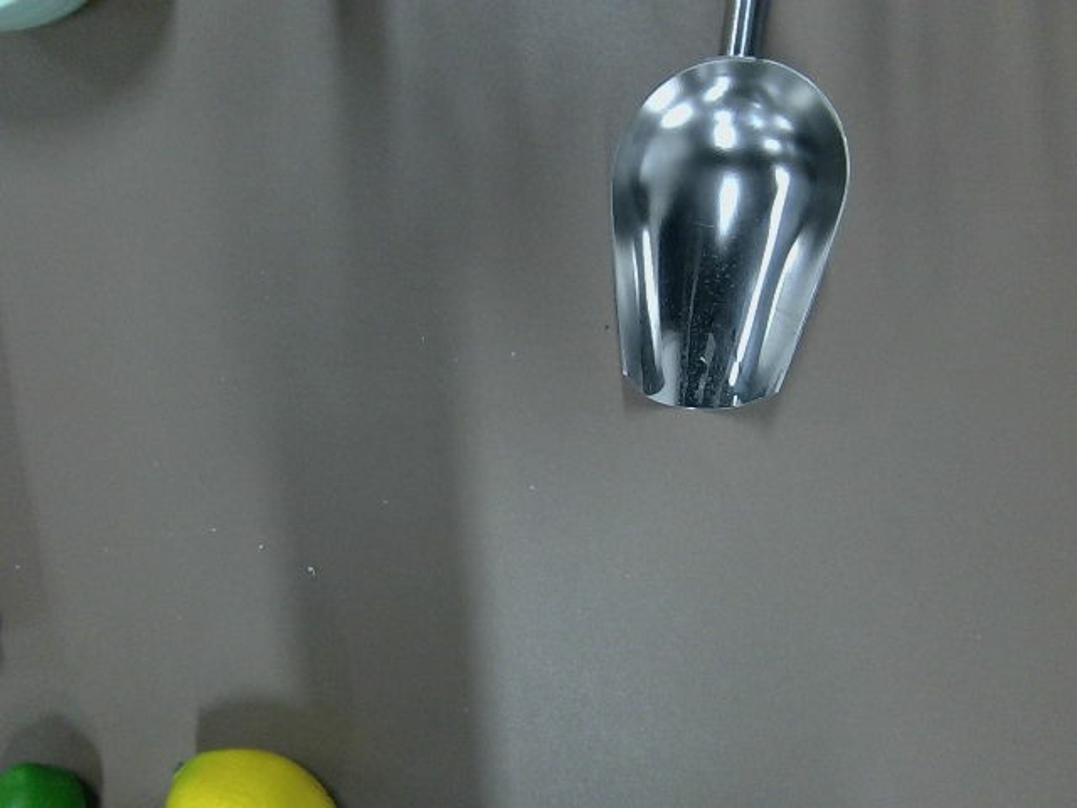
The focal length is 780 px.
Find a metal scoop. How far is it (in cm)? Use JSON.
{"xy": [731, 164], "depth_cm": 32.0}
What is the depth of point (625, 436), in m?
0.362
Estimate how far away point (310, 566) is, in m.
0.373
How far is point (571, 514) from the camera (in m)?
0.365
